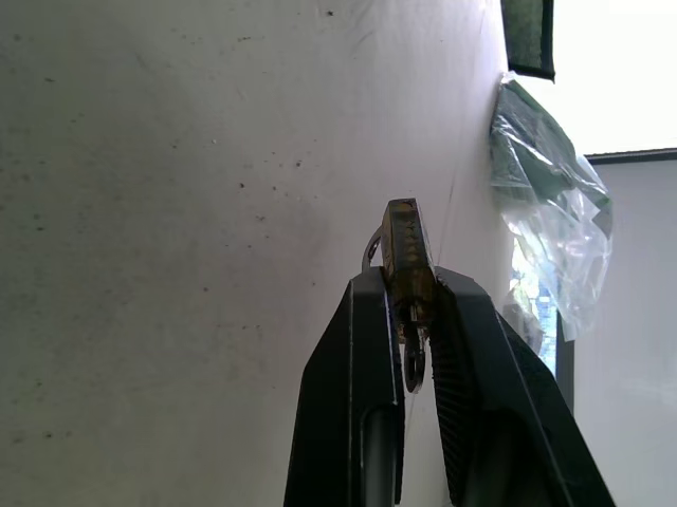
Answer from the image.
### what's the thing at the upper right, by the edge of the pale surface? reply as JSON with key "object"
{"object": "crumpled clear plastic bag"}

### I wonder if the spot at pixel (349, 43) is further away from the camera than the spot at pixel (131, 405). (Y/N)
Y

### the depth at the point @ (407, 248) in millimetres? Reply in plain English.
Looks like 91 millimeters.

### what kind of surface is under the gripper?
A plain whitish surface with small dark specks on it.

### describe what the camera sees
Black gripper jaws hold a small brass-colored metal piece with metal loops over a pale, speckled surface, with a clear plastic bag off to the right.

